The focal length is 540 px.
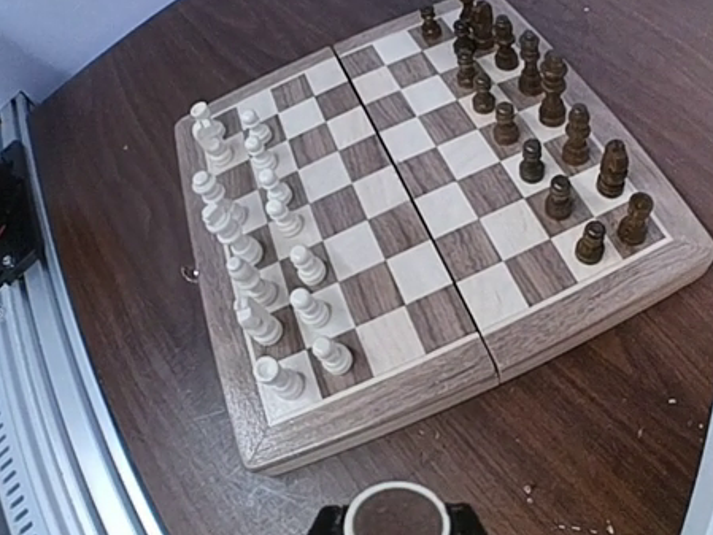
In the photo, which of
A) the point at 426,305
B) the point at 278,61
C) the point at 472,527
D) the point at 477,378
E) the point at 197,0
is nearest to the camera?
the point at 472,527

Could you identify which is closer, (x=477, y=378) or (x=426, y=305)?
(x=477, y=378)

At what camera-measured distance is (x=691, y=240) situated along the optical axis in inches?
10.17

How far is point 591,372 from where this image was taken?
26.8 centimetres

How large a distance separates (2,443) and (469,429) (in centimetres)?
35.0

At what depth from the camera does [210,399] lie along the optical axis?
0.32 metres

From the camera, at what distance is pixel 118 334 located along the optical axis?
1.199 ft

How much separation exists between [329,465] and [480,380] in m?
0.10

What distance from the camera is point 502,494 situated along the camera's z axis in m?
0.25

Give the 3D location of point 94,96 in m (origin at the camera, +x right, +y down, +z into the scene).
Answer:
(-0.291, -0.185, 0.526)

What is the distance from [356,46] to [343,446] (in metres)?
0.29

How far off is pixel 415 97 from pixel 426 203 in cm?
9.0

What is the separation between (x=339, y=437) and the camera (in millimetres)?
266

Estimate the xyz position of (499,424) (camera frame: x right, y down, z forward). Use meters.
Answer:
(0.075, 0.084, 0.270)

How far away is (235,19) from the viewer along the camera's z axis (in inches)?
20.24

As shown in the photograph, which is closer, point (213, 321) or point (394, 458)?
point (394, 458)

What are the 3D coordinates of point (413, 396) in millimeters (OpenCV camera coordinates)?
(28, 65, 264)

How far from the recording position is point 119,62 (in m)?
0.54

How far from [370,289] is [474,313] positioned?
0.06 meters

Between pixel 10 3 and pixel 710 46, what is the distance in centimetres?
72.7

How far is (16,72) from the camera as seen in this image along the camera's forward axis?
564 mm

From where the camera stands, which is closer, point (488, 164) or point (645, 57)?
point (488, 164)

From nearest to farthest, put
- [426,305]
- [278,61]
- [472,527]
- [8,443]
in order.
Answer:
[472,527] < [426,305] < [8,443] < [278,61]
